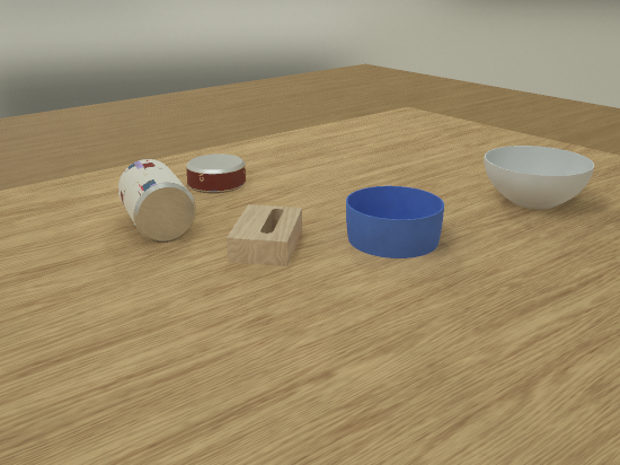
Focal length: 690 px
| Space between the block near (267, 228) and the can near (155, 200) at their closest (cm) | 5.2 cm |
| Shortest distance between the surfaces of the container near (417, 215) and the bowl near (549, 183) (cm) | 11.6 cm |
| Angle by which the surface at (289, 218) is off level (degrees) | 0 degrees |
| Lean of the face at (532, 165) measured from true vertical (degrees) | 28 degrees |
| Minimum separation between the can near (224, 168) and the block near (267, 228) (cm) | 12.6 cm |
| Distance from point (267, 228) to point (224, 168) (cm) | 18.2 cm |
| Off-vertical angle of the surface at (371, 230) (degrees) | 3 degrees |
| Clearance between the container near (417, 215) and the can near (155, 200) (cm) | 17.5 cm |
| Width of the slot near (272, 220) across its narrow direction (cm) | 1.5 cm |
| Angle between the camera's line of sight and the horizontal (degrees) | 23 degrees |
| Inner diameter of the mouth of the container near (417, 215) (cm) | 10.8 cm |
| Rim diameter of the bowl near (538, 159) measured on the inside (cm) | 13.1 cm |
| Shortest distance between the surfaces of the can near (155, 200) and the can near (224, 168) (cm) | 6.6 cm |
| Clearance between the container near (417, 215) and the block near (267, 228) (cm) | 5.4 cm |
